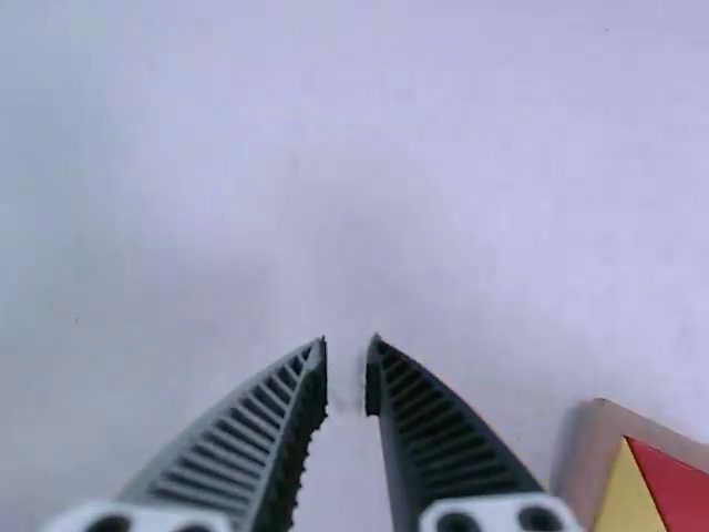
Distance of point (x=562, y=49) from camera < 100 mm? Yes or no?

no

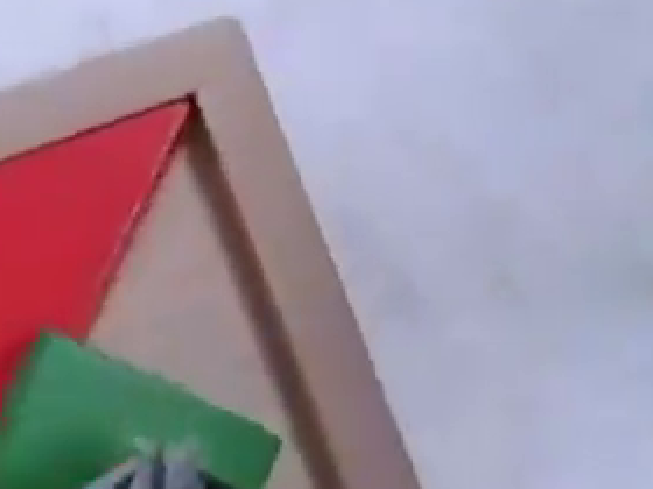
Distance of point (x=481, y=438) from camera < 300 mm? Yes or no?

yes

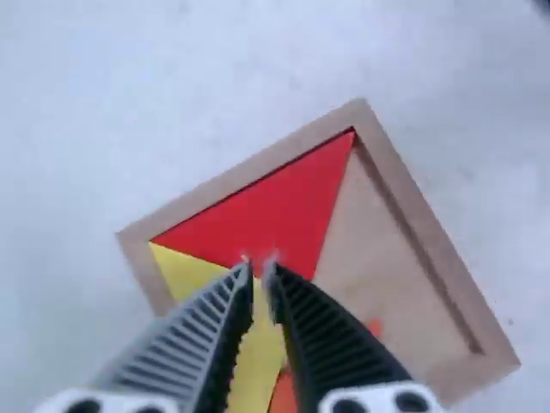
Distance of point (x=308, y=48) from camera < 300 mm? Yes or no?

yes

